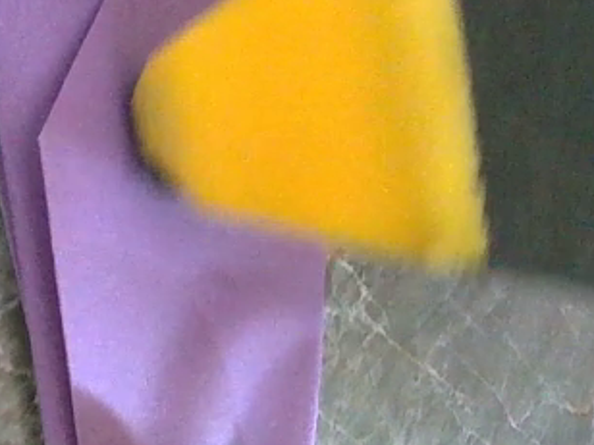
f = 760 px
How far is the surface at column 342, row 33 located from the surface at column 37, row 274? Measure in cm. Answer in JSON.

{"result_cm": 4.1}

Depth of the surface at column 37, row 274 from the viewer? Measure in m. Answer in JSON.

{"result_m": 0.081}

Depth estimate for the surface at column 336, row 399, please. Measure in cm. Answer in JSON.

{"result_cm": 11.1}

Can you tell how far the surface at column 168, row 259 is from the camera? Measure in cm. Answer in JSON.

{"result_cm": 9.1}

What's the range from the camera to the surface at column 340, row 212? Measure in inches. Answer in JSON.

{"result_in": 2.8}

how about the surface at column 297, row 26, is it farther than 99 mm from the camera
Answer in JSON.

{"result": false}

